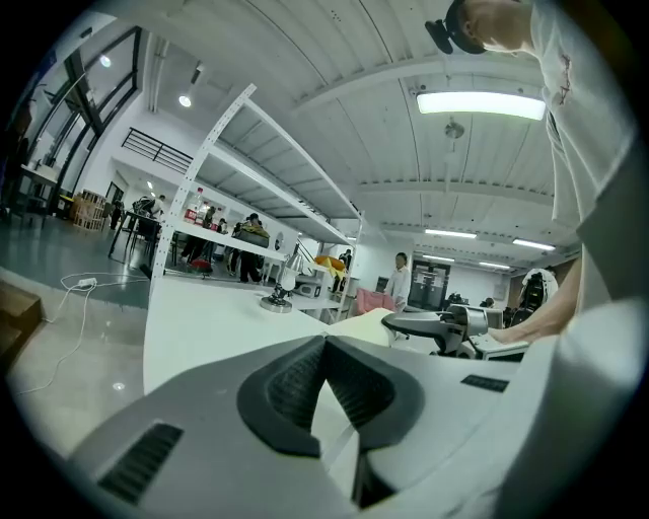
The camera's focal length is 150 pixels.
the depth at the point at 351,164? 2.31m.
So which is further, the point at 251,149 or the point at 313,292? The point at 313,292.
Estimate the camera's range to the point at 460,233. 2.79m.
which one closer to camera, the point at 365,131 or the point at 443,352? The point at 443,352.
